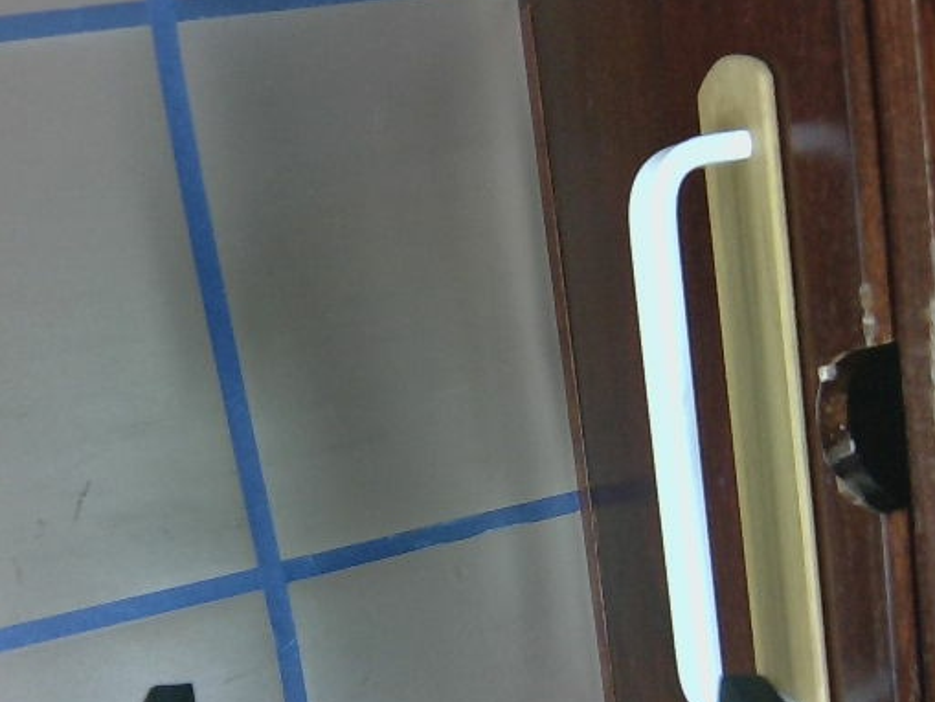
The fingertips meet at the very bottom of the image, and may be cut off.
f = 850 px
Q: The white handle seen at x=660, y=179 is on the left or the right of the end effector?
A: right
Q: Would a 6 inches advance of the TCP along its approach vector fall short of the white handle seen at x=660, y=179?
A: no
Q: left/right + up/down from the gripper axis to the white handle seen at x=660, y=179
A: 2.3 inches right, then 4.1 inches up
